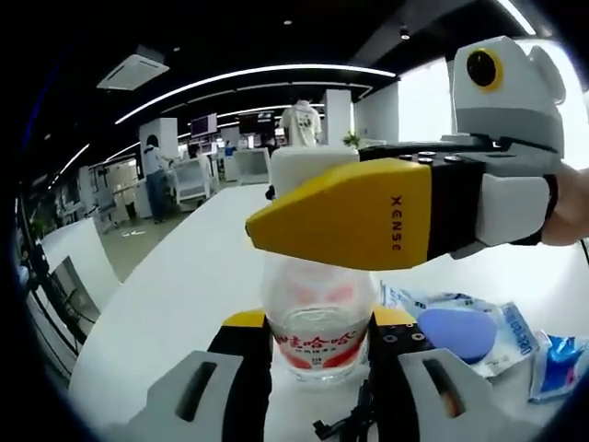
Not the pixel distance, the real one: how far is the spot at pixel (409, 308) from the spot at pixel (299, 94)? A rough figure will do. 607 centimetres.
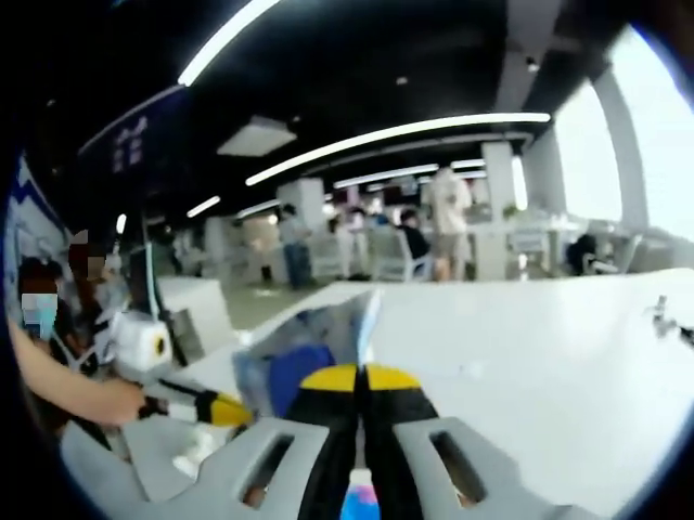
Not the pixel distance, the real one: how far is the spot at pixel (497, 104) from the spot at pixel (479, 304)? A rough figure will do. 382 centimetres.
